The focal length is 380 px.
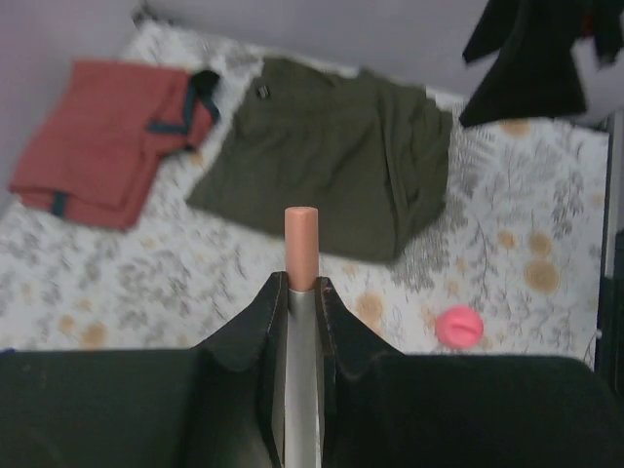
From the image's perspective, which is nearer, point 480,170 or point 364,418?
point 364,418

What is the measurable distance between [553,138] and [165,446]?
60.8cm

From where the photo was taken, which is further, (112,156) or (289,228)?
(112,156)

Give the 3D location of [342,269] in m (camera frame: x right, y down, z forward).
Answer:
(0.045, 0.037, 0.446)

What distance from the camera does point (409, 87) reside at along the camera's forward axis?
1.717ft

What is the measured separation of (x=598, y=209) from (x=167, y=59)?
2.057ft

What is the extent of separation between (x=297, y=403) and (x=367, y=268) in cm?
31.3

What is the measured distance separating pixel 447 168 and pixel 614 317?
0.807 feet

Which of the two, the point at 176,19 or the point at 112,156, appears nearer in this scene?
the point at 112,156

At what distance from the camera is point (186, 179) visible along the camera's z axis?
1.624 ft

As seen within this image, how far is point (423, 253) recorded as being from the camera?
451 millimetres

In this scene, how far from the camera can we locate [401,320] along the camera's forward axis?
1.386 ft

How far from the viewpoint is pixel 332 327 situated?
9.3cm

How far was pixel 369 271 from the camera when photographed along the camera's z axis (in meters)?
0.444

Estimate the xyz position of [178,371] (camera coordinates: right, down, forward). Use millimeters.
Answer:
(-11, 12, 33)

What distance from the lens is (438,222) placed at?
465mm

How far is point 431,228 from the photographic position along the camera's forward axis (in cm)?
46.3
